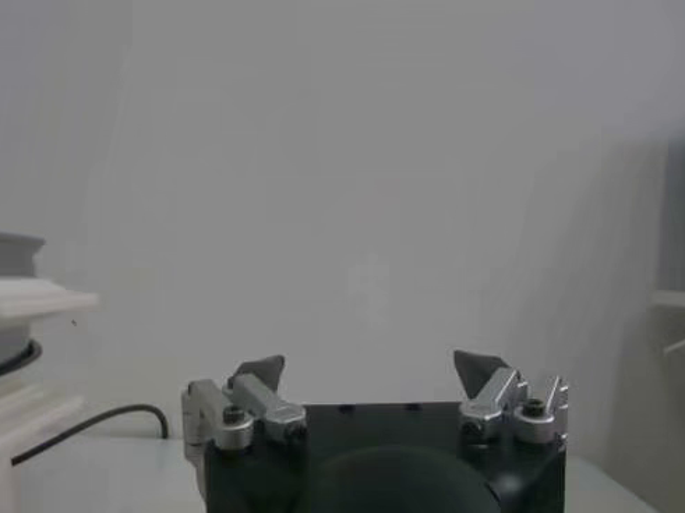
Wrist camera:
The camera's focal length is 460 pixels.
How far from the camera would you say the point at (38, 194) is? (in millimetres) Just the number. 524
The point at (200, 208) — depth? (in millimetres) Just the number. 535
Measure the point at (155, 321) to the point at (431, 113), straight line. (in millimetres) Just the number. 407
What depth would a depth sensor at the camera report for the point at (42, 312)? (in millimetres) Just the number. 214
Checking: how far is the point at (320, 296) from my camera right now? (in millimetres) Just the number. 537
